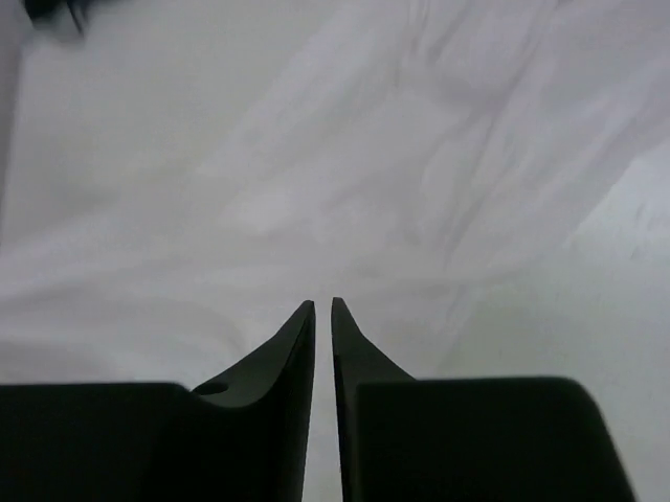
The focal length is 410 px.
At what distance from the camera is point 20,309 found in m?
0.512

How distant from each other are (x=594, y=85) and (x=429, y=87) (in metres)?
0.094

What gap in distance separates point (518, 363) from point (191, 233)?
283mm

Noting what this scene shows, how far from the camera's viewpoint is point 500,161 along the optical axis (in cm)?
24.6

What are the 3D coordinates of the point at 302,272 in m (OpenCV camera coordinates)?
(-0.026, 0.013, 0.310)

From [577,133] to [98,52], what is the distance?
19.01 inches

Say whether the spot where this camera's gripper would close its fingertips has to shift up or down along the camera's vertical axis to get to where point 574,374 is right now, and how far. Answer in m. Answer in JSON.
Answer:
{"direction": "down", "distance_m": 0.047}

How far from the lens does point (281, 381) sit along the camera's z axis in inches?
3.09

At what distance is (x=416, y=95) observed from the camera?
0.273 metres

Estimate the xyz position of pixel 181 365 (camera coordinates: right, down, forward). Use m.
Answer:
(-0.139, 0.100, 0.368)

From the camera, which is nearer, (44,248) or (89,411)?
(89,411)

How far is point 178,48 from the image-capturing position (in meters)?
0.388

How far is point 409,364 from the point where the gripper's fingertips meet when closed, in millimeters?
140

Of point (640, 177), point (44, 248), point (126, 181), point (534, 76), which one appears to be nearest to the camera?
point (640, 177)

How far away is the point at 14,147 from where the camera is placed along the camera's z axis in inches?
21.07

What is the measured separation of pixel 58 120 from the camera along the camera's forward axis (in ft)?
1.596

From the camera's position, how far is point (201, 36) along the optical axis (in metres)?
0.373

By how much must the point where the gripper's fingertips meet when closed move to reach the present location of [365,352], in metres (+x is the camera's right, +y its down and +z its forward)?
(0.012, 0.004, -0.054)

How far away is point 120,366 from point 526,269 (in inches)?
15.13

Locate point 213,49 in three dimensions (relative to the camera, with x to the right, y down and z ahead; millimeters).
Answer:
(-111, -184, 365)

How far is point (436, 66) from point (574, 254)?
14.6 cm

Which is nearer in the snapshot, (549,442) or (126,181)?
(549,442)

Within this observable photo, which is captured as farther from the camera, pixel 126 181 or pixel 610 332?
pixel 126 181

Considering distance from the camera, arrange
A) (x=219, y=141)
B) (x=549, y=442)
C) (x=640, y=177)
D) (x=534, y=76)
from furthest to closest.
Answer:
1. (x=219, y=141)
2. (x=534, y=76)
3. (x=640, y=177)
4. (x=549, y=442)

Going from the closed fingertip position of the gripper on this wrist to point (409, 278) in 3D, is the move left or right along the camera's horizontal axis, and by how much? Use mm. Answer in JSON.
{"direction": "right", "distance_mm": 53}

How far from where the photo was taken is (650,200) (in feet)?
0.689

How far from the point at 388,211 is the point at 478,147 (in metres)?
0.069
